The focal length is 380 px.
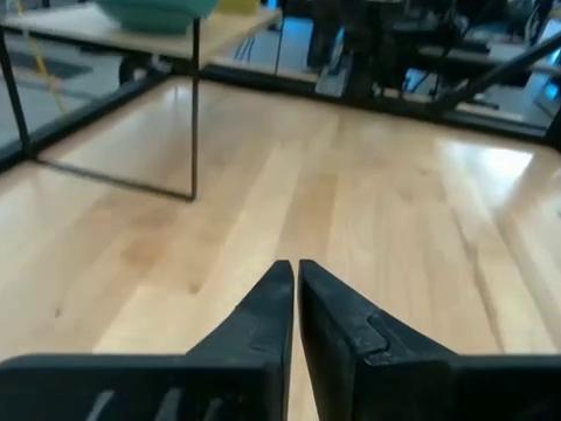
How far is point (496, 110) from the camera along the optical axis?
0.781 m

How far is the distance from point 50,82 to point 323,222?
325.3cm

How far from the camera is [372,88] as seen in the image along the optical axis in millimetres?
723

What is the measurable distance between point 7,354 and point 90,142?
31.8 cm

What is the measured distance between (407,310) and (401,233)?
11.2 cm

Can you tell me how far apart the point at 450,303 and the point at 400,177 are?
0.229 metres

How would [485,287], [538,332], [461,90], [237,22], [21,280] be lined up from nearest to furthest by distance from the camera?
[21,280] → [538,332] → [485,287] → [237,22] → [461,90]

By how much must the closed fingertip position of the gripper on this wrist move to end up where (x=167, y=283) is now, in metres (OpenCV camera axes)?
(-0.096, 0.038, 0.189)

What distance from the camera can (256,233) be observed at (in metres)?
0.370

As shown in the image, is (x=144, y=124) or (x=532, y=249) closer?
(x=532, y=249)

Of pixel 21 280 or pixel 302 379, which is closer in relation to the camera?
pixel 302 379

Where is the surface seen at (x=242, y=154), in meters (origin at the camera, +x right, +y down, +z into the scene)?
(-0.052, -0.074, 0.509)

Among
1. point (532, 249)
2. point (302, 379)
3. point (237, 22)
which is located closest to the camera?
point (302, 379)

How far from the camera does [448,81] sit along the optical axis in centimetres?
105.5

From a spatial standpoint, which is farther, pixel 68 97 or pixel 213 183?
pixel 68 97

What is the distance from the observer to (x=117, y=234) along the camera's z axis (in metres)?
0.338

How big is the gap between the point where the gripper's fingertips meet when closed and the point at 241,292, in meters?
0.201

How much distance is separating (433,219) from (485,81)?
39.8 cm

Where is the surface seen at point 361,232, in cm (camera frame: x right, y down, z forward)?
(8.4, 2.3, 39.9)

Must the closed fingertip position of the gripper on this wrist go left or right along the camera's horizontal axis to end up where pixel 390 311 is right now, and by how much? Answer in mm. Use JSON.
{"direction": "right", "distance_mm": 84}

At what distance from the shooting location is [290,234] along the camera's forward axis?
37.7 cm

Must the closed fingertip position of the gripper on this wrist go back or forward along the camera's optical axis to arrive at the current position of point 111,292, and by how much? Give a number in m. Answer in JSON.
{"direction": "forward", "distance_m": 0.172}

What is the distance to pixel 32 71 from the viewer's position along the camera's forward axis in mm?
3005

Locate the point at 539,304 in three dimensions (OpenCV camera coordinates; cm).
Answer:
(23.2, 8.5, 34.6)

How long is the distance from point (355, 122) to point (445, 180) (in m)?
0.205

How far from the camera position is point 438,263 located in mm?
374

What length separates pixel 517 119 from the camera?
74.5cm
